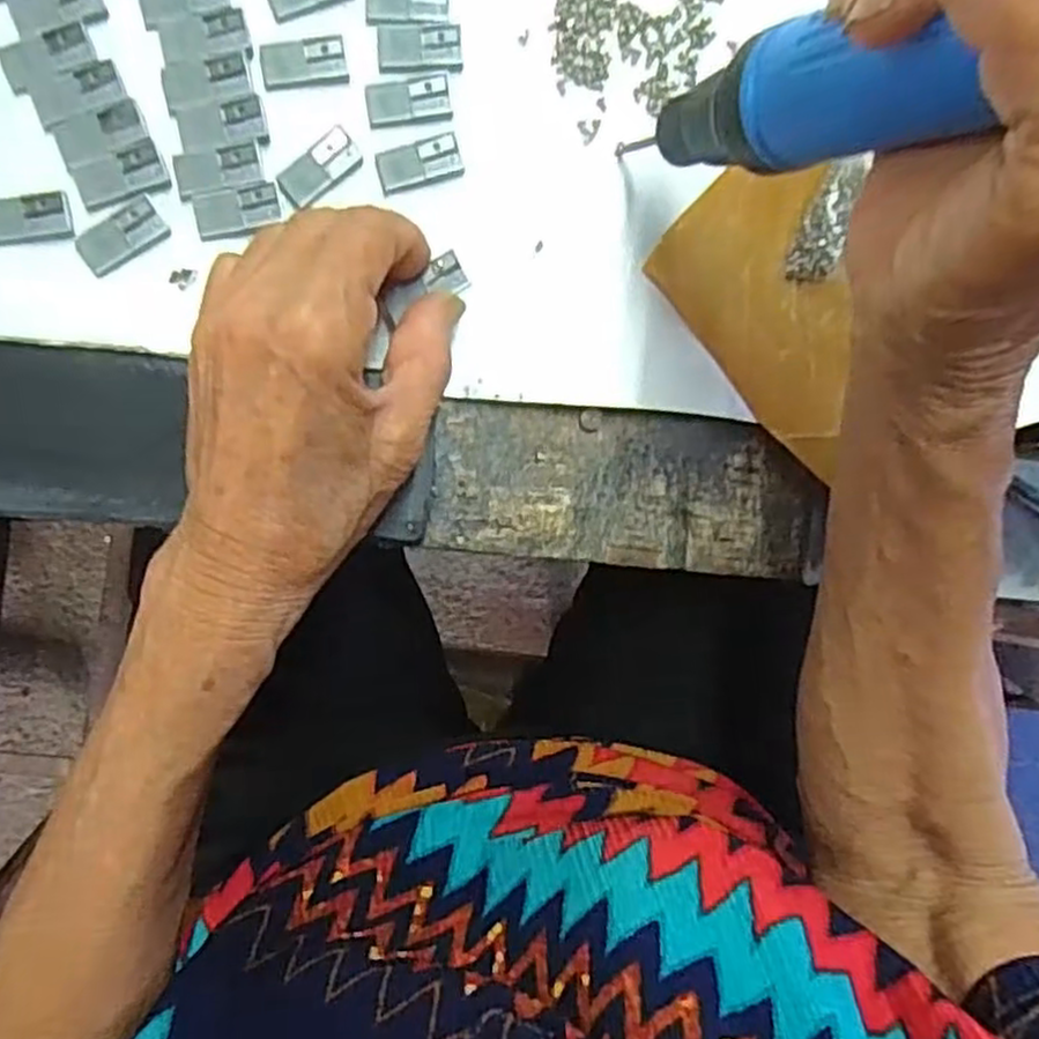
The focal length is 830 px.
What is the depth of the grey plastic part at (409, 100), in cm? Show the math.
Opposite edges: (366, 107), (450, 96)
Physical size ≈ 2.8 cm
Size in pixels = √((450 − 366)² + (107 − 96)²) = 85 px
Depth = focal length × physical size / size in pixels = 830 × 2.8 / 85 = 27.3 cm
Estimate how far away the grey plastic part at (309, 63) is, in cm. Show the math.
Opposite edges: (260, 69), (346, 58)
Physical size ≈ 2.8 cm
Size in pixels = √((346 − 260)² + (69 − 58)²) = 87 px
Depth = focal length × physical size / size in pixels = 830 × 2.8 / 87 = 26.7 cm
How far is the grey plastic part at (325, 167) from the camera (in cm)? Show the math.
Opposite edges: (282, 198), (353, 141)
Physical size ≈ 2.9 cm
Size in pixels = √((353 − 282)² + (198 − 141)²) = 91 px
Depth = focal length × physical size / size in pixels = 830 × 2.9 / 91 = 26.5 cm
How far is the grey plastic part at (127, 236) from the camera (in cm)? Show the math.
Opposite edges: (83, 262), (158, 212)
Physical size ≈ 2.8 cm
Size in pixels = √((158 − 83)² + (262 − 212)²) = 90 px
Depth = focal length × physical size / size in pixels = 830 × 2.8 / 90 = 25.8 cm
